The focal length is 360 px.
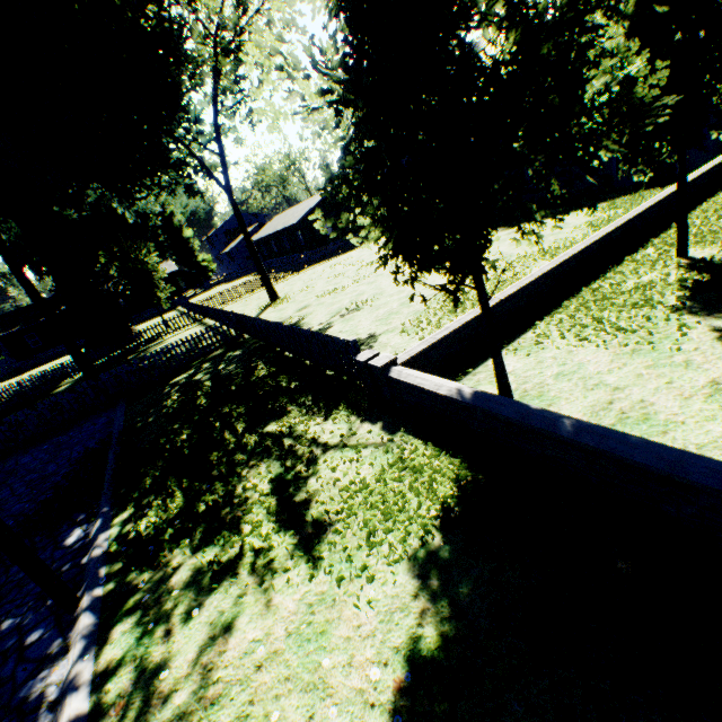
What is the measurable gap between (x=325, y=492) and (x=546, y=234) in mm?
15459

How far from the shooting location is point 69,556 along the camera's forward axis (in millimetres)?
6609

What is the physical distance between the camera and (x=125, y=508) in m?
7.45

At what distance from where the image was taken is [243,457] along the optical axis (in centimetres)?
752

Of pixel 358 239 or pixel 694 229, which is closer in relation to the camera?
pixel 358 239

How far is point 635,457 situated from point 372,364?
4528mm

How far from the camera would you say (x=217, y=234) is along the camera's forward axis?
2613 inches

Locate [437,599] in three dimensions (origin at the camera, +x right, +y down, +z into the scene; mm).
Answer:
(792, 2482, 3756)

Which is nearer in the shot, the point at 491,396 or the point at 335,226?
the point at 491,396

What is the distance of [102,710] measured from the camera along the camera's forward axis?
391 centimetres

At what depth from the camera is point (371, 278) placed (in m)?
20.6

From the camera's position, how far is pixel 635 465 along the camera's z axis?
3.55 meters

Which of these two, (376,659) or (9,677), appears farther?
(9,677)

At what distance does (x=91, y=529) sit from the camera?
23.5 ft

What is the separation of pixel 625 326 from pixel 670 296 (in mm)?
1539

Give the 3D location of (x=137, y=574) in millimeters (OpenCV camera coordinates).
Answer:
(-3470, 3313, 5594)

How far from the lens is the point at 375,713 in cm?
310

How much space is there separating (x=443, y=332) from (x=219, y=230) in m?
69.0

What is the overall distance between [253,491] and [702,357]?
770 centimetres

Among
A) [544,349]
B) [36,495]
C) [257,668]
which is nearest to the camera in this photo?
[257,668]

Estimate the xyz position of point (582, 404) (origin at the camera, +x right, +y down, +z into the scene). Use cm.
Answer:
(344, 67, 561)

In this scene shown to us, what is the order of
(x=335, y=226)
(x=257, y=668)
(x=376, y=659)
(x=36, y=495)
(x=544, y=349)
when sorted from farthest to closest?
(x=335, y=226), (x=36, y=495), (x=544, y=349), (x=257, y=668), (x=376, y=659)

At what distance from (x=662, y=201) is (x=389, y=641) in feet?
49.6
